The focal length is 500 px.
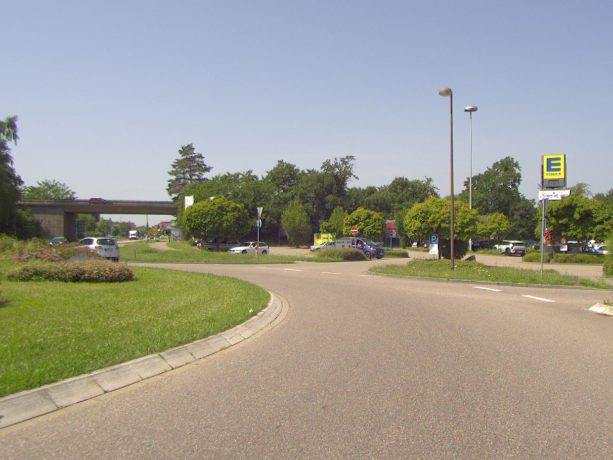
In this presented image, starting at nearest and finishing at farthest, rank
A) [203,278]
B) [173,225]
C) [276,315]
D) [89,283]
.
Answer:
[276,315] < [89,283] < [203,278] < [173,225]

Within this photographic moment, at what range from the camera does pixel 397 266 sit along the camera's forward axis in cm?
2275

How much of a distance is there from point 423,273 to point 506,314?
11.2 m

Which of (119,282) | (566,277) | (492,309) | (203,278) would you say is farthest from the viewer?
(566,277)

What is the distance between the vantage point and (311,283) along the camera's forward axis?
1616 cm

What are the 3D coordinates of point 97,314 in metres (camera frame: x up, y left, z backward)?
(-1.31, 3.36, -8.12)

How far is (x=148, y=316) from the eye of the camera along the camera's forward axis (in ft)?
27.1

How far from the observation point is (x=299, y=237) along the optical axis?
75123 mm

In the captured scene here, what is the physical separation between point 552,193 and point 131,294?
126 feet

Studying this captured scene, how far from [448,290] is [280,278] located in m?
6.25

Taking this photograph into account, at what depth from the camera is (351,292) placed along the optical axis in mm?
13161

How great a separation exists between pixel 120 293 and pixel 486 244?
5228 centimetres

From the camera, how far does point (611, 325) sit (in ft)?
28.3

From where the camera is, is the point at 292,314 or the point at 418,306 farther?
the point at 418,306

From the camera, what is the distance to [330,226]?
70303mm

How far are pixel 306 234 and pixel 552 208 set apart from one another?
137 ft

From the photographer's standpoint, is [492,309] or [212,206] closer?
[492,309]

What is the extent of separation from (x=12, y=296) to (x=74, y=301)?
105 centimetres

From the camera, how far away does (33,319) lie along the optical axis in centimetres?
735

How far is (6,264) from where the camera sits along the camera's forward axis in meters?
13.3

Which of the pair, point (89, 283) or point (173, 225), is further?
point (173, 225)

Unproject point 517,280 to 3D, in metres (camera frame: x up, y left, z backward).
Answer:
(-1.80, -7.92, -18.45)

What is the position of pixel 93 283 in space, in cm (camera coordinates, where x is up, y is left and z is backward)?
(-123, 509, -1204)
